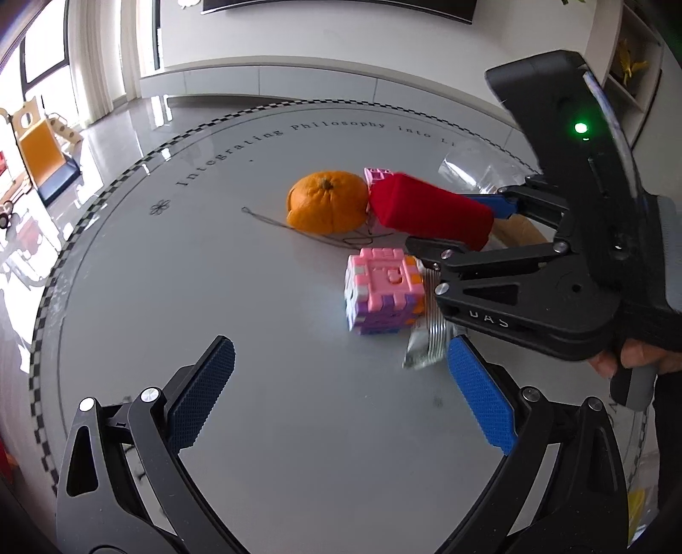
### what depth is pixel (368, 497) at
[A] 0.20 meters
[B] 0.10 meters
[B] 0.10 meters

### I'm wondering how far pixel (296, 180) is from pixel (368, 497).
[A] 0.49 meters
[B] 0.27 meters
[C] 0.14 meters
[B] 0.27 meters

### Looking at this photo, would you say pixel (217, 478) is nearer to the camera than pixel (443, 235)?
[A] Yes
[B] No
[A] Yes

